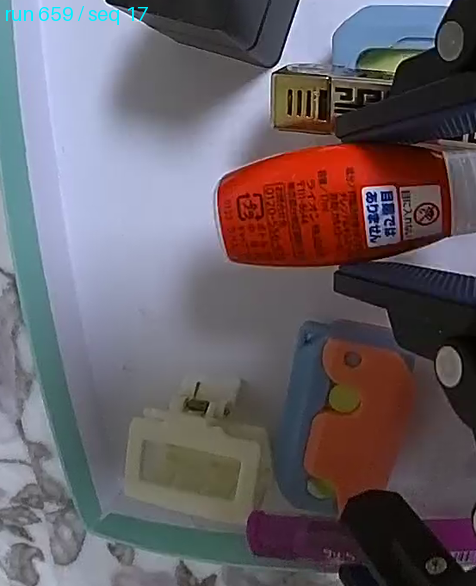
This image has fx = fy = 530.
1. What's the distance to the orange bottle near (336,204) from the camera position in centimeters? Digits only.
11.0
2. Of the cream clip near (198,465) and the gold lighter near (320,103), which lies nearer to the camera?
gold lighter
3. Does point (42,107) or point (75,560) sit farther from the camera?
point (75,560)
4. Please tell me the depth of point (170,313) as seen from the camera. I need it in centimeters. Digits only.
20.2
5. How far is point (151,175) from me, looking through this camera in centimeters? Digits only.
19.0
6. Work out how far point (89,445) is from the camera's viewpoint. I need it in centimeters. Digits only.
21.7
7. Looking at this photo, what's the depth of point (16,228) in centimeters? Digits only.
18.5
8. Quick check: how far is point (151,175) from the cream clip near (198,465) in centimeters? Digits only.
10.8
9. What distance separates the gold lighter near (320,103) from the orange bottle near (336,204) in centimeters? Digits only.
3.4
